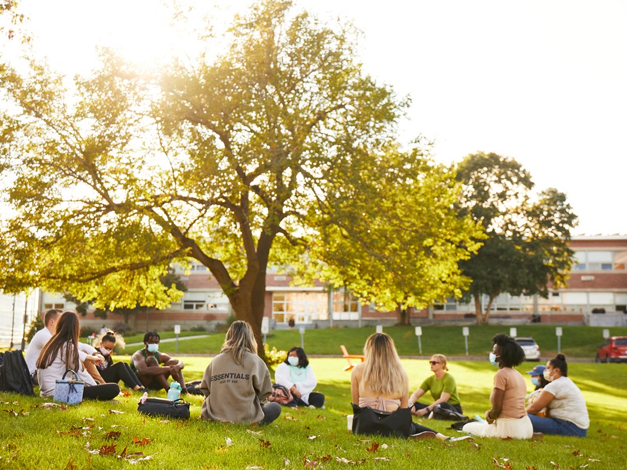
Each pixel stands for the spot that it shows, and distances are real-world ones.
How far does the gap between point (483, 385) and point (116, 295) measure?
13515 millimetres

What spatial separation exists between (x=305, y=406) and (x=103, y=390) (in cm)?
465

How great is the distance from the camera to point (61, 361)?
8.82 m

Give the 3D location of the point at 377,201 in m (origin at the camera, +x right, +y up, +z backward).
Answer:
(1.79, 0.93, -17.73)

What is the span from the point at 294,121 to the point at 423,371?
1566cm

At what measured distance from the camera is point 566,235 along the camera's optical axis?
49.7 metres

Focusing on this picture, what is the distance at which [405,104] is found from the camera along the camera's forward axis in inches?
734

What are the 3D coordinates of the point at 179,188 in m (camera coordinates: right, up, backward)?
(-4.05, 1.40, -19.23)

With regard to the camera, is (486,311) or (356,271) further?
(486,311)

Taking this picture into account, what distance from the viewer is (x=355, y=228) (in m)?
17.7

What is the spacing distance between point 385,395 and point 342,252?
10.8m

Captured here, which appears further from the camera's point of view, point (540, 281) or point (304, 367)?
point (540, 281)

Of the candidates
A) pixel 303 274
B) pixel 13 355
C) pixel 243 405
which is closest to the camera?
pixel 243 405

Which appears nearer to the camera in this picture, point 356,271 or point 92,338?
point 356,271

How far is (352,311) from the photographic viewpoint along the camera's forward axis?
212 ft

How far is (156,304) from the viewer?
77.9ft

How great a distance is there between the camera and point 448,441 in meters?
7.92

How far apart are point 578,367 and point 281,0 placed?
22.5 m

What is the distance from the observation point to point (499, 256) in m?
47.4

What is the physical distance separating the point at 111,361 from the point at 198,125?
26.1 ft

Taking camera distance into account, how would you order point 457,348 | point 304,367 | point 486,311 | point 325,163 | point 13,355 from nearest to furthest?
point 13,355 → point 304,367 → point 325,163 → point 457,348 → point 486,311

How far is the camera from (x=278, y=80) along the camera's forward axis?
18.1 m

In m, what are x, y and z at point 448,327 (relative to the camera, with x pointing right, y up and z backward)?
(11.55, -7.94, -54.43)
